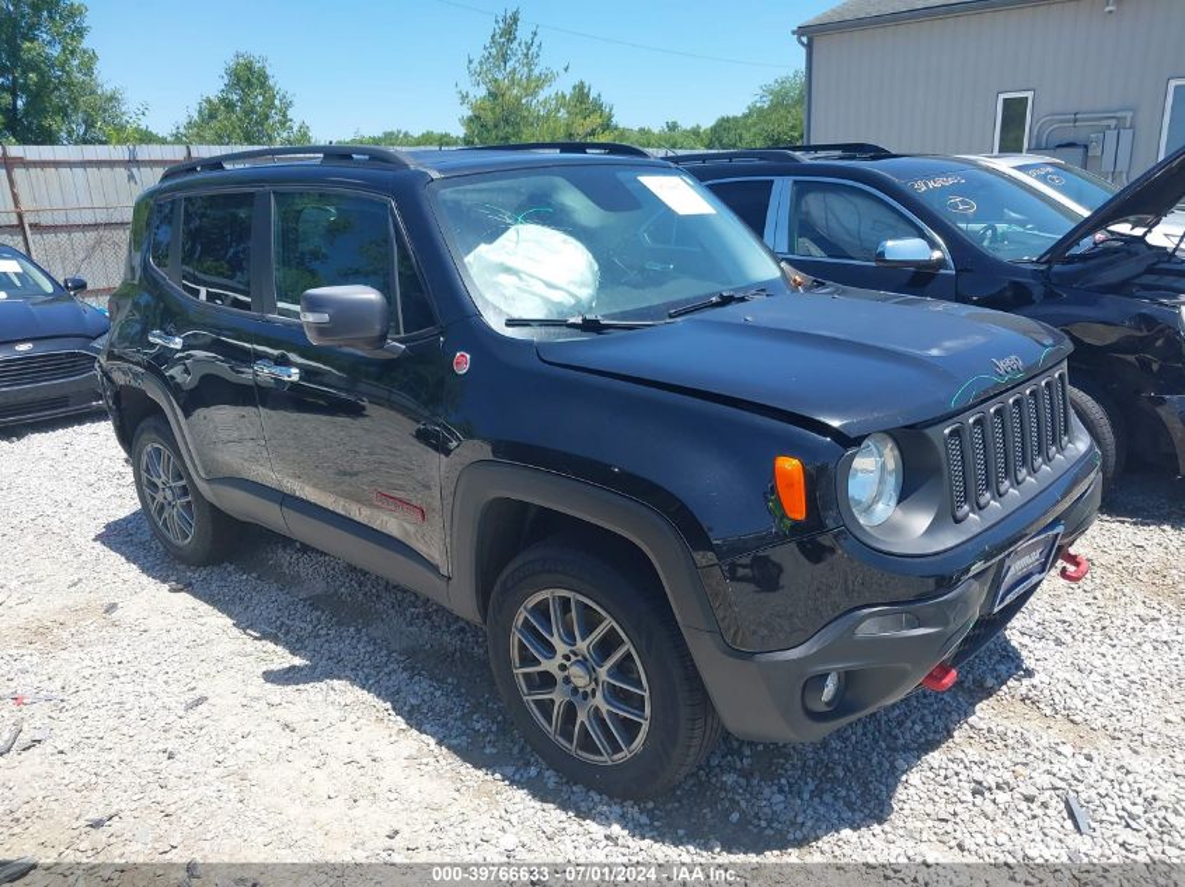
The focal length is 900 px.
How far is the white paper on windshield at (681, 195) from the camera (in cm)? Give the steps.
Edge pixels: (637, 177), (715, 213)
True span: about 36.5 cm
Apparent span = sqrt((715 - 637)^2 + (213 - 177)^2) = 86 px
Depth = focal length * true span / apparent span = 900 * 36.5 / 86 = 382.0 cm
